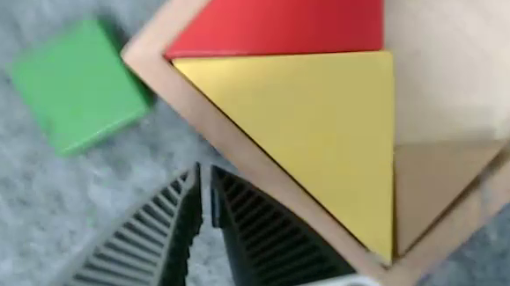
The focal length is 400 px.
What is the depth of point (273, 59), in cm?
12.7
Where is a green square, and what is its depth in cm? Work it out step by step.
Location: (77, 84)
Endpoints: (56, 36), (112, 133)
Size in the image = sqrt((112 - 56)^2 + (133 - 36)^2) = 112 px
Actual size ≈ 3.6 cm
Distance from the camera = focal length * actual size / size in the image = 400 * 3.6 / 112 = 12.9 cm
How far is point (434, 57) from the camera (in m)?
0.130
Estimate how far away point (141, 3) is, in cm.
13.8
